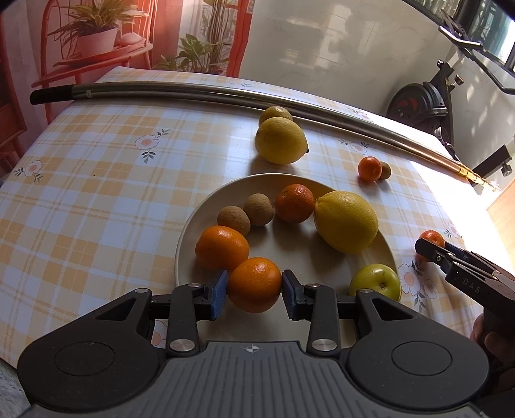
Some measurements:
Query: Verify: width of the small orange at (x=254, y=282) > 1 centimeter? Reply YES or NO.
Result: YES
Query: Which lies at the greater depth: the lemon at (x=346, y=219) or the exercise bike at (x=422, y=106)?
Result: Of the two, the lemon at (x=346, y=219) and the exercise bike at (x=422, y=106), the farther is the exercise bike.
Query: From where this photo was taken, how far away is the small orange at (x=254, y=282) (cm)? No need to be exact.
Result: Relative to the camera, the small orange at (x=254, y=282) sits at a depth of 13 centimeters.
